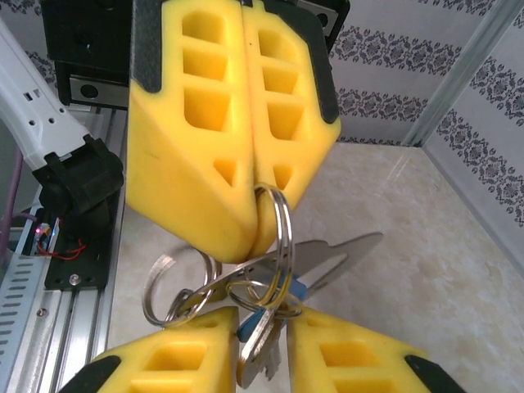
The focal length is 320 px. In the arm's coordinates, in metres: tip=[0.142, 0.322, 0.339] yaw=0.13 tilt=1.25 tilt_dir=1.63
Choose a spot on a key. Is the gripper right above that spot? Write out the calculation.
Key: at (255, 355)
Going straight down, the gripper lands at: (264, 321)
Error right in the image ≈ -0.003 m
Error up in the image ≈ -0.011 m
Image right, in the arm's axes = (cos(yaw), sin(yaw)) = (cos(0.13), sin(0.13)) = (0.992, 0.130)
Image up, in the arm's axes = (-sin(yaw), cos(yaw)) = (-0.130, 0.992)
Move = error right × image right + error up × image up = -0.003 × (0.992, 0.130) + (-0.011) × (-0.130, 0.992) = (-0.002, -0.011) m
New position = tip + move = (0.142, 0.322) + (-0.002, -0.011) = (0.140, 0.311) m
Length of the move = √((-0.002)² + (-0.011)²) = 0.011 m
Lined up (within 0.02 m)? 0.011 < 0.02, so yes
